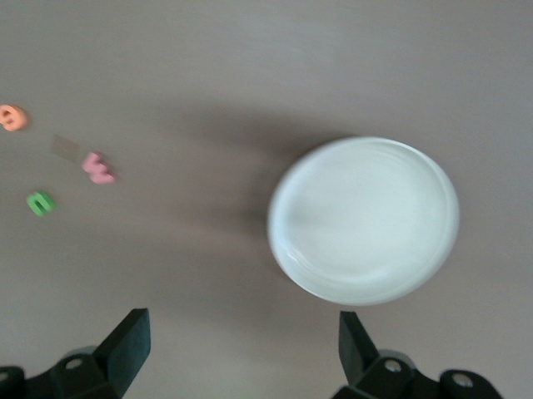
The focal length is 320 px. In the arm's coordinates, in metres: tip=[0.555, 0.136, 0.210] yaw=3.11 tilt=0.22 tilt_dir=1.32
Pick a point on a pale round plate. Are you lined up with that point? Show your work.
Pale round plate: pixel (363, 212)
Where the gripper would land: (265, 192)
Error right in the picture ≈ 0.111 m
Error up in the picture ≈ -0.023 m
Picture right, in the arm's axes = (cos(yaw), sin(yaw)) = (cos(3.11), sin(3.11)) = (-1.000, 0.032)
Picture up, in the arm's axes = (-sin(yaw), cos(yaw)) = (-0.032, -1.000)
Move = error right × picture right + error up × picture up = 0.111 × (-1.000, 0.032) + (-0.023) × (-0.032, -1.000) = (-0.110, 0.027) m
Target = tip + move = (0.555, 0.136) + (-0.110, 0.027) = (0.445, 0.163) m
Length of the move = √((-0.110)² + 0.027²) = 0.113 m
Lined up (within 0.02 m)? 0.113 ≥ 0.02, so no
